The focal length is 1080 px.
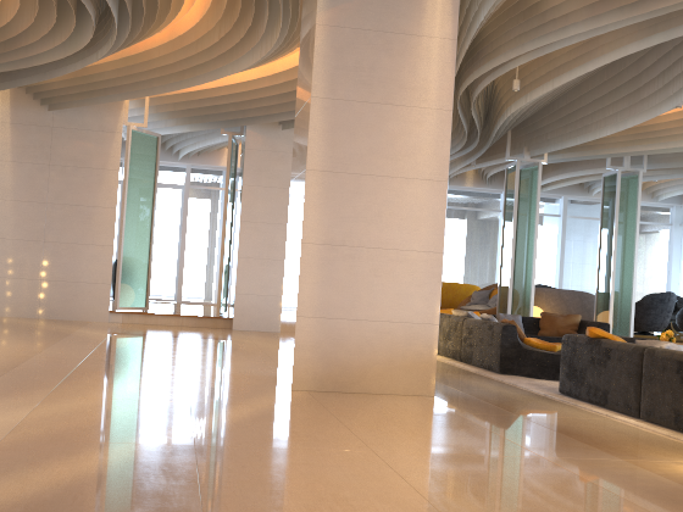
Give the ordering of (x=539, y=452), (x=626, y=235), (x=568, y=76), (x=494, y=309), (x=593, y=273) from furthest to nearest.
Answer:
(x=593, y=273), (x=494, y=309), (x=626, y=235), (x=568, y=76), (x=539, y=452)

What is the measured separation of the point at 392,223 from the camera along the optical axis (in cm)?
933

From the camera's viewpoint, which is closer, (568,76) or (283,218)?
(568,76)

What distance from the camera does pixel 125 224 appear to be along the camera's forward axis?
18818mm

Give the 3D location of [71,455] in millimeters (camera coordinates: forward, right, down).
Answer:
(5421, -1331, 985)

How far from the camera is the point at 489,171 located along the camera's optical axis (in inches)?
944

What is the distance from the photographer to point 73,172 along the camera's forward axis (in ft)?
60.9

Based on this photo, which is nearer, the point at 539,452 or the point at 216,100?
the point at 539,452

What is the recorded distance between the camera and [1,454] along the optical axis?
210 inches

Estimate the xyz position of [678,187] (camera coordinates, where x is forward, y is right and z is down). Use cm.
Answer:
(2473, 782, -160)

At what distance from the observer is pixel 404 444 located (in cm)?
643

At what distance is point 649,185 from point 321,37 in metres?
18.5

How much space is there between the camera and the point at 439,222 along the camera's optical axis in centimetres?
939

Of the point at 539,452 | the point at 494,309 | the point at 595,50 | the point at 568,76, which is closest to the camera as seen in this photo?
the point at 539,452

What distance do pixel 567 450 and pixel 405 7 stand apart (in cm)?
445

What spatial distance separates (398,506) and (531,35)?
7562 millimetres

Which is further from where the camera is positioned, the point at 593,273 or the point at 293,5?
the point at 593,273

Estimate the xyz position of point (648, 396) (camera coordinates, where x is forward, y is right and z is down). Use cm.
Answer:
(819, 235, 108)

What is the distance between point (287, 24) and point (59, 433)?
667 centimetres

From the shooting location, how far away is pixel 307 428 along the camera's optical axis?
688 centimetres

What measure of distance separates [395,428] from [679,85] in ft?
25.5

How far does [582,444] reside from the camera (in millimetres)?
6877

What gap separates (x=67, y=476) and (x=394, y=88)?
5.35m
